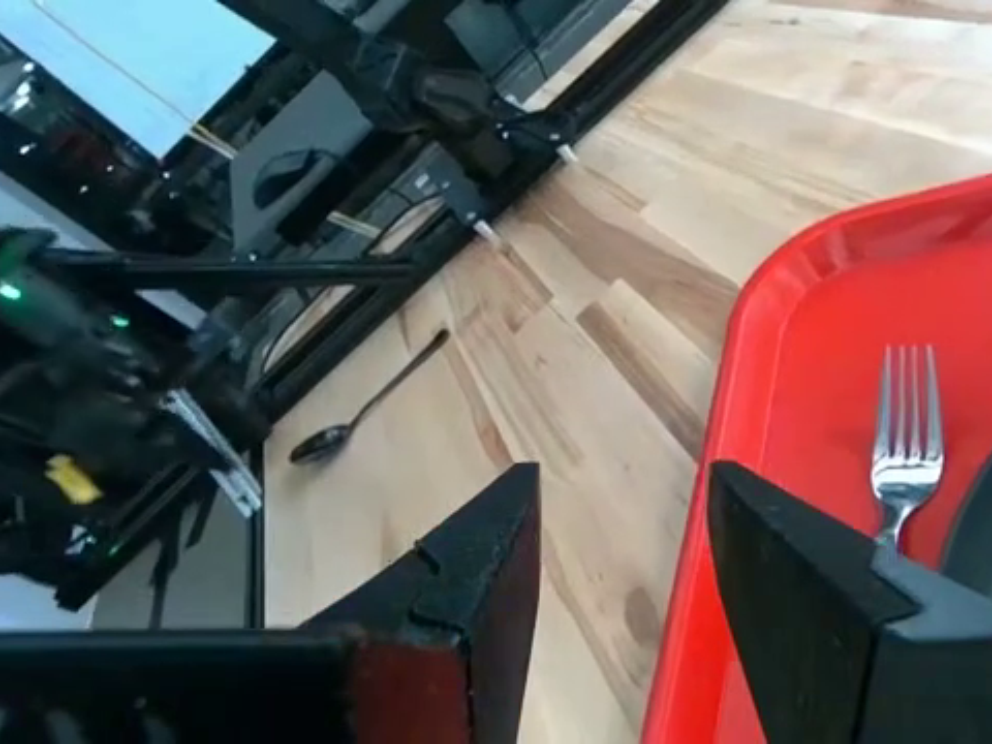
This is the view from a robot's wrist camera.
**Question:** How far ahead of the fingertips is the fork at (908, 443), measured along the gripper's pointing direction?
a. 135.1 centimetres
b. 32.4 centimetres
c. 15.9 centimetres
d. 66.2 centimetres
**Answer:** c

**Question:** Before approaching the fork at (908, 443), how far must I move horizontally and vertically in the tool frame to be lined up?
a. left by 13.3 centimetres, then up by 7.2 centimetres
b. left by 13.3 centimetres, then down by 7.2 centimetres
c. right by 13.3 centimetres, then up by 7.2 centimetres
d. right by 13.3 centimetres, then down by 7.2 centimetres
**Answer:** d

